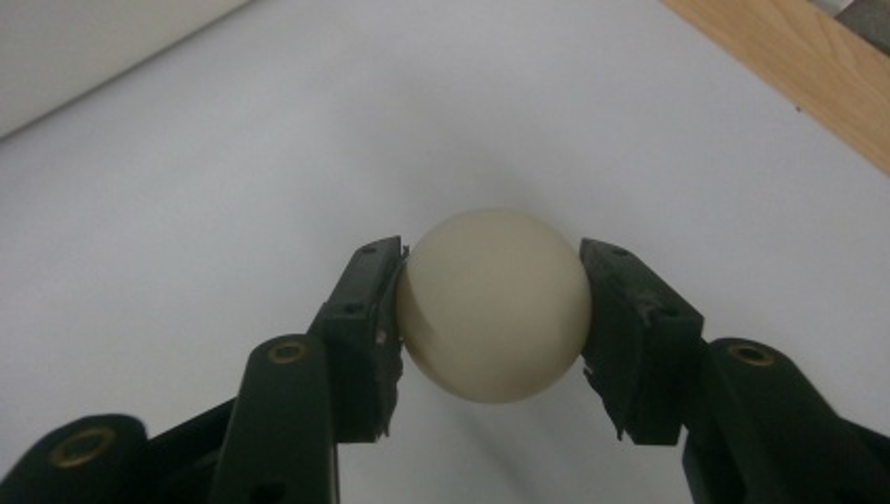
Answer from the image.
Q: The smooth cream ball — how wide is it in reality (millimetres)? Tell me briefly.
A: Probably around 38 mm.
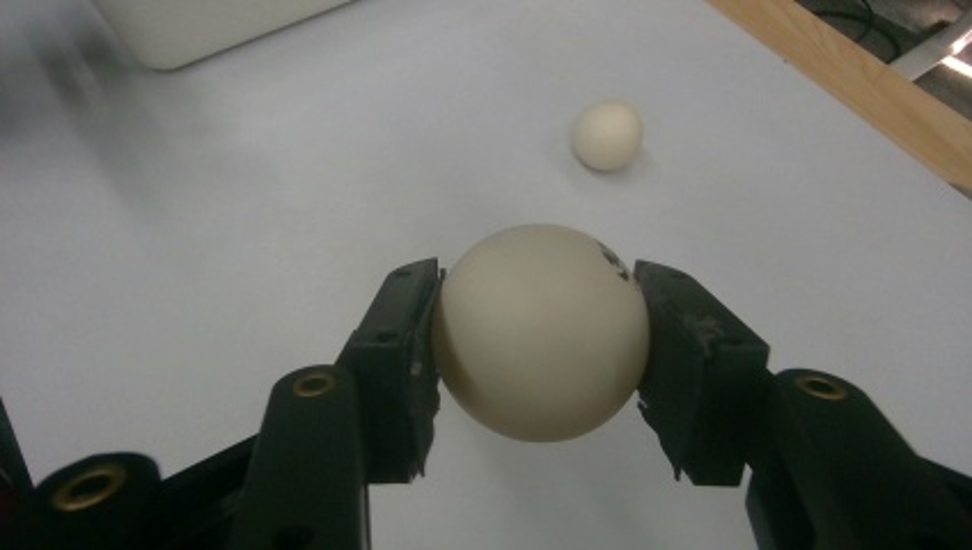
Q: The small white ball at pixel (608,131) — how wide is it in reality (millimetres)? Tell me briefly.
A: Probably around 40 mm.
